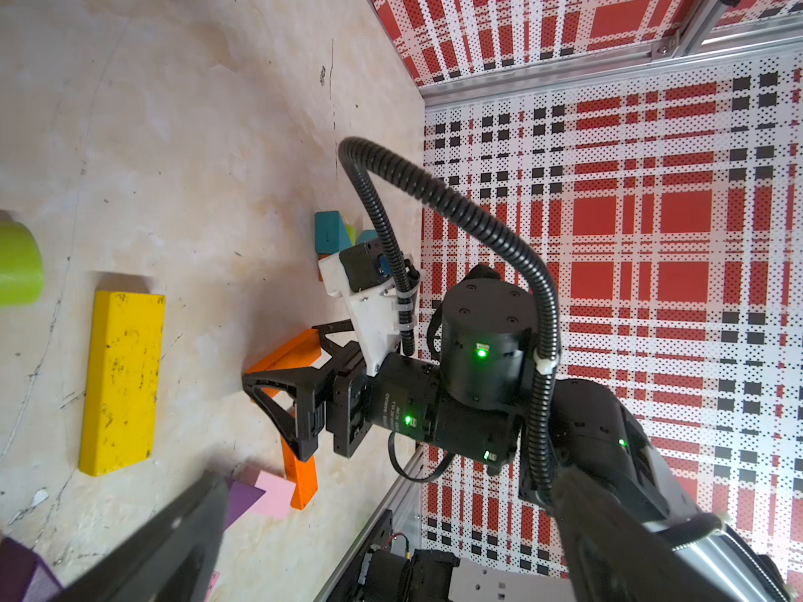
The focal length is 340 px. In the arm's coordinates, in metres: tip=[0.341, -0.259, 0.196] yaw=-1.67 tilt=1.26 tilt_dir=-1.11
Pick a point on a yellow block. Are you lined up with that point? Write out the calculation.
Yellow block: pixel (129, 314)
Spot straight below the gripper: (37, 422)
Offset right in the image ≈ 0.027 m
Offset up in the image ≈ 0.048 m
Image right, in the arm's axes = (cos(yaw), sin(yaw)) = (cos(-1.67), sin(-1.67)) = (-0.099, -0.995)
Image up, in the arm's axes = (-sin(yaw), cos(yaw)) = (0.995, -0.099)
Move = offset right · image right + offset up · image up = 0.027 · (-0.099, -0.995) + 0.048 · (0.995, -0.099) = (0.045, -0.032) m
Target = tip + move = (0.341, -0.259) + (0.045, -0.032) = (0.386, -0.291) m
Distance to move = √(0.045² + (-0.032)²) = 0.055 m
Lined up (within 0.02 m)? 0.055 ≥ 0.02, so no
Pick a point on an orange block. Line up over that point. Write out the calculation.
Orange block: pixel (306, 485)
Spot straight below the gripper: (37, 422)
Offset right in the image ≈ 0.205 m
Offset up in the image ≈ -0.109 m
Image right, in the arm's axes = (cos(yaw), sin(yaw)) = (cos(-1.67), sin(-1.67)) = (-0.099, -0.995)
Image up, in the arm's axes = (-sin(yaw), cos(yaw)) = (0.995, -0.099)
Move = offset right · image right + offset up · image up = 0.205 · (-0.099, -0.995) + (-0.109) · (0.995, -0.099) = (-0.129, -0.193) m
Target = tip + move = (0.341, -0.259) + (-0.129, -0.193) = (0.212, -0.452) m
Distance to move = √((-0.129)² + (-0.193)²) = 0.232 m
Lined up already (within 0.02 m)? 0.232 ≥ 0.02, so no
